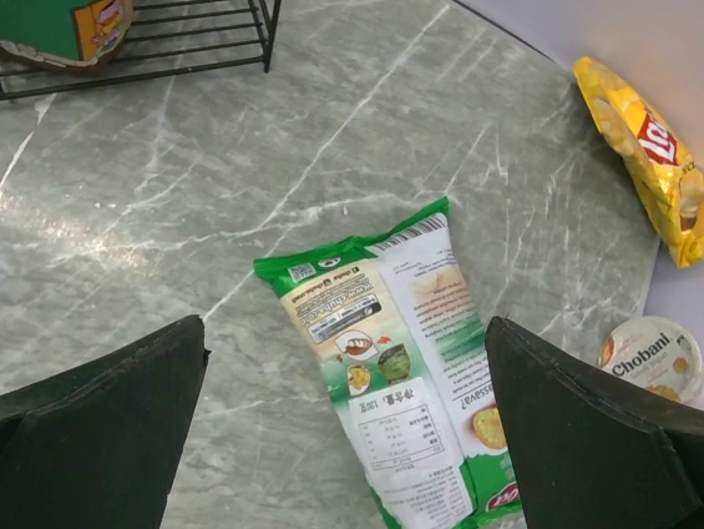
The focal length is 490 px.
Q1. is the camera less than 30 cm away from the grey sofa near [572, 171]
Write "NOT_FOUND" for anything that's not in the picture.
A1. NOT_FOUND

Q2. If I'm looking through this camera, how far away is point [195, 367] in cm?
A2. 14.1

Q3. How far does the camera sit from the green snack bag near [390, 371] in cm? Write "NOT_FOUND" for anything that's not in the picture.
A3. 36.1

